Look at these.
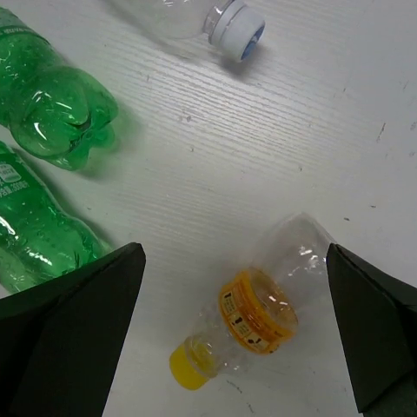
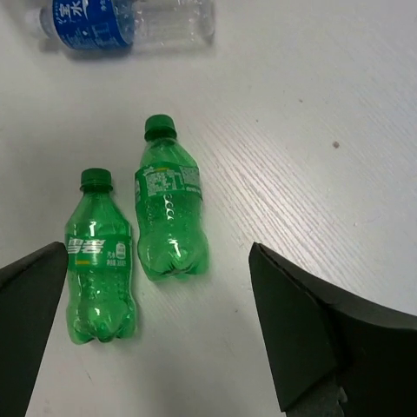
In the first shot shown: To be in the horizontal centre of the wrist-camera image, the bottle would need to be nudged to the right.
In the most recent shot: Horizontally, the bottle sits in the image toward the left.
